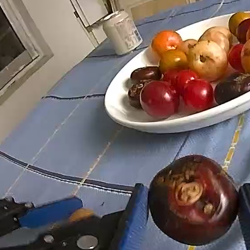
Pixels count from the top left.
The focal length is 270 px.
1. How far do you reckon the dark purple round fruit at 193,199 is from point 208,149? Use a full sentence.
The dark purple round fruit at 193,199 and point 208,149 are 13.7 centimetres apart.
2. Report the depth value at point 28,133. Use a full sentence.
Point 28,133 has a depth from the camera of 50.5 centimetres.
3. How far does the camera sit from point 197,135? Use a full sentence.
In camera coordinates, point 197,135 has a depth of 25.2 centimetres.
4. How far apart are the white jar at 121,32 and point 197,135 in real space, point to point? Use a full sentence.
The 3D distance between the white jar at 121,32 and point 197,135 comes to 36.6 centimetres.
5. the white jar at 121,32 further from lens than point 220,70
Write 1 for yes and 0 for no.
1
